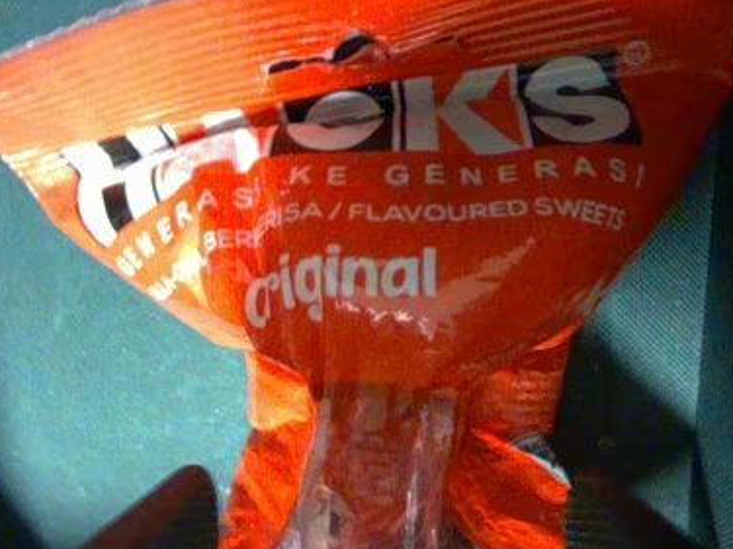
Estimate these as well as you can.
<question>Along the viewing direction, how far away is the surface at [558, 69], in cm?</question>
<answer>8.9</answer>
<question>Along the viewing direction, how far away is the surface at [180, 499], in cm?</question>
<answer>7.7</answer>
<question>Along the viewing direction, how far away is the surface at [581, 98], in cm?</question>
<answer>8.9</answer>
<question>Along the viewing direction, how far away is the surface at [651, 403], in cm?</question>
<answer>13.6</answer>
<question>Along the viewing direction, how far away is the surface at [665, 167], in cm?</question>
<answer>8.9</answer>
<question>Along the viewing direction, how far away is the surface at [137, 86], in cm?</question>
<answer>9.1</answer>
